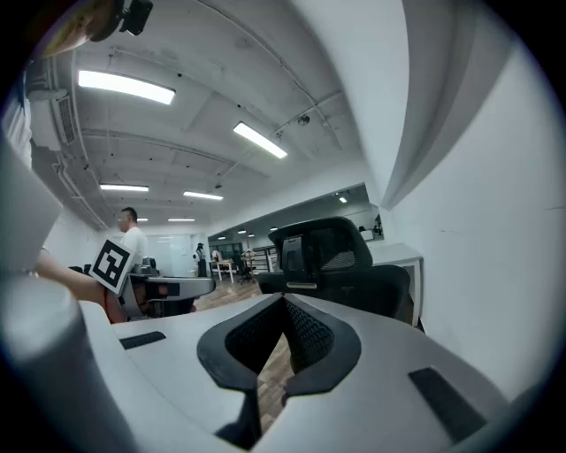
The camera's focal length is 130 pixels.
camera depth of the spot at (309, 154): 3.36 m
range to the spot at (290, 152): 3.42 m
the chair at pixel (340, 265)-to-spot at (326, 179) depth gap: 3.04 m
camera depth of the spot at (225, 123): 2.13 m
deeper of the spot at (348, 259) and the spot at (211, 123): The spot at (211, 123)
the spot at (302, 167) z-depth: 3.84 m
